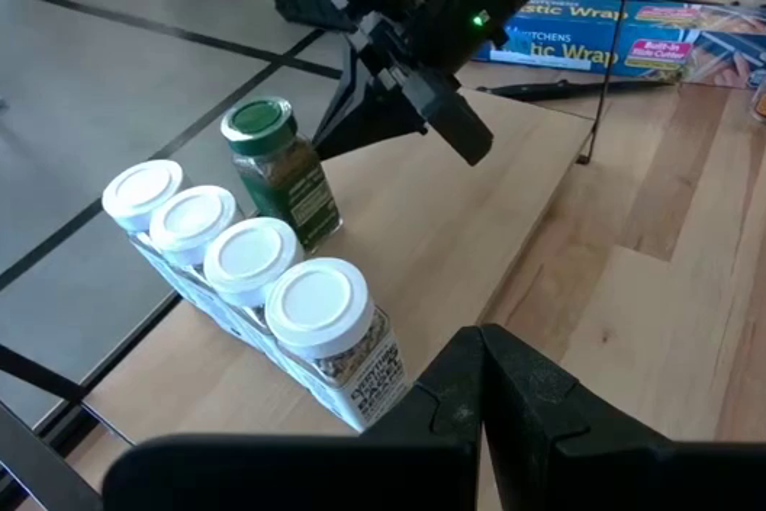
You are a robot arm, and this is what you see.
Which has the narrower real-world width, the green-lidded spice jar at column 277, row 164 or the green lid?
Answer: the green lid
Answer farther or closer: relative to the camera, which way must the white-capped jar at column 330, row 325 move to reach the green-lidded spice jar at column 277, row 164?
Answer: farther
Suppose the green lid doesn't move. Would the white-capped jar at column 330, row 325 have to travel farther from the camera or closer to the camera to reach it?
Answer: farther
